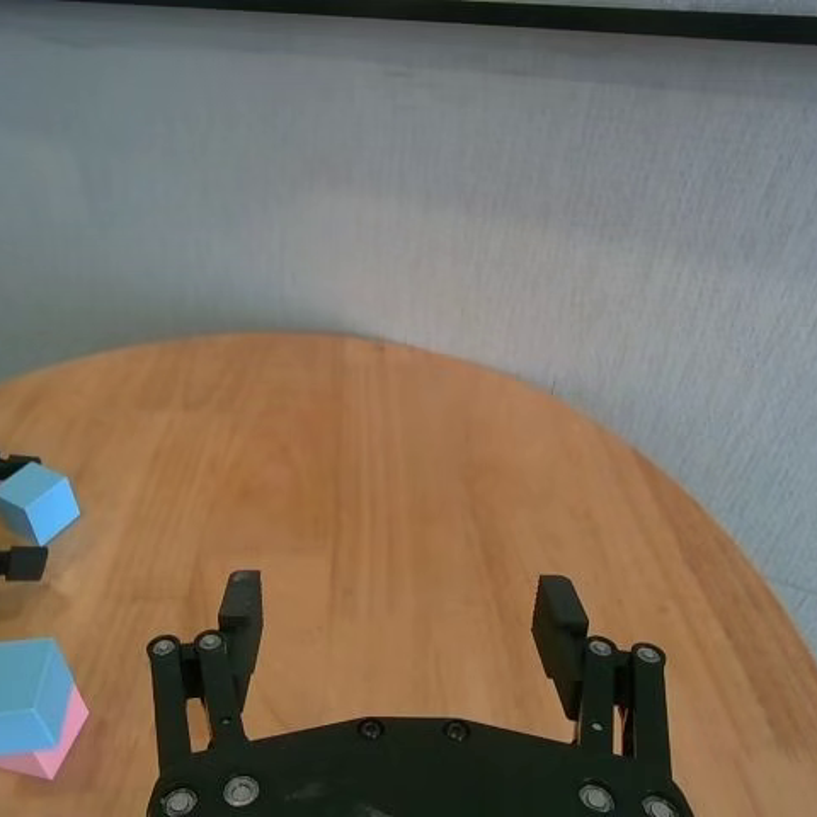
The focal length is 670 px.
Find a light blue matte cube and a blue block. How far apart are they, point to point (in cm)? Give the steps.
Light blue matte cube: pixel (36, 502), depth ≈ 36.8 cm
Blue block: pixel (9, 705), depth ≈ 23.9 cm
Gap in the image plane ≈ 7.5 cm
Depth gap = 36.8 - 23.9 = 12.9 cm
Distance = √(gap in the image plane² + depth gap²) = √(7.5² + 12.9²) = 14.9 cm
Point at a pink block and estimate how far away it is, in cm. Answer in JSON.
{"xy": [39, 765], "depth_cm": 25.8}
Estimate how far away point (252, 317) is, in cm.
62.3
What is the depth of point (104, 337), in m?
0.75
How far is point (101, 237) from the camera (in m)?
0.67
